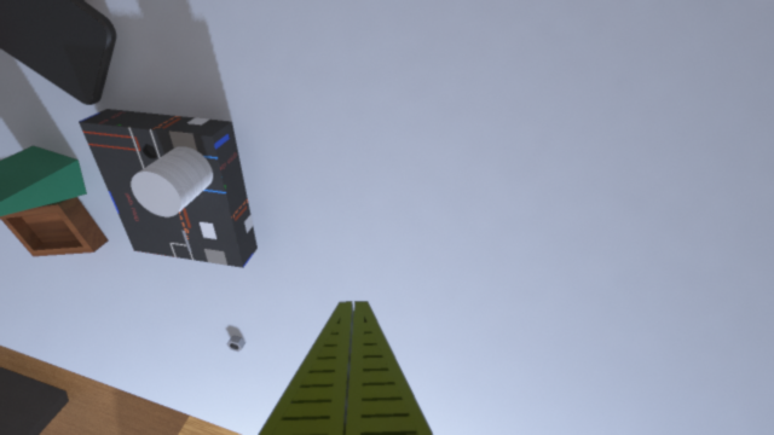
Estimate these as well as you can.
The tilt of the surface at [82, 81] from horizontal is 0 degrees.
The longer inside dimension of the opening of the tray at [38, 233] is 6.5 cm.
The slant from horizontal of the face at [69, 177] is 90 degrees.
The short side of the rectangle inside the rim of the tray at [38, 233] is 3.9 cm.
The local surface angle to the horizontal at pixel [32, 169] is 90 degrees.
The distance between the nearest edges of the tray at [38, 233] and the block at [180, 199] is 5.8 cm.
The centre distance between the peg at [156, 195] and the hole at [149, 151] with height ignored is 3.1 cm.
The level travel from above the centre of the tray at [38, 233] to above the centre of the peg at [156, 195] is 20.3 cm.
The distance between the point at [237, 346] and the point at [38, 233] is 22.4 cm.
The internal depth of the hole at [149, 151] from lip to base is 0.5 cm.
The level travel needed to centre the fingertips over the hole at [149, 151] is 18.9 cm.
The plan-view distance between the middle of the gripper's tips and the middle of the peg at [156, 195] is 16.3 cm.
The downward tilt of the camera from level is 54 degrees.
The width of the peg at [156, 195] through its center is 3.4 cm.
